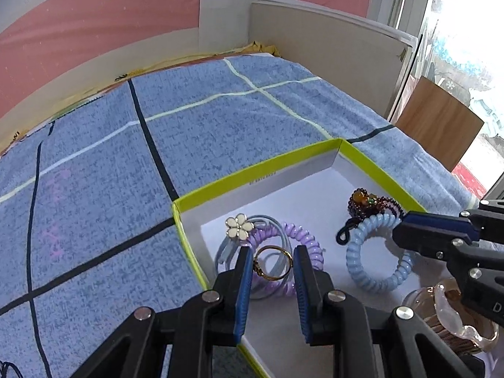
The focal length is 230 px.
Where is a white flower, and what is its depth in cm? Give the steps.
Location: (239, 227)
Edge pixels: (231, 238), (244, 215)
Size in pixels = √((244 − 231)² + (238 − 215)²) = 26 px
True size ≈ 1.6 cm
Depth = focal length × true size / size in pixels = 230 × 1.6 / 26 = 14.2 cm
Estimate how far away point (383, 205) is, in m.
0.147
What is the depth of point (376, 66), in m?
0.608
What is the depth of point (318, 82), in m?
0.339
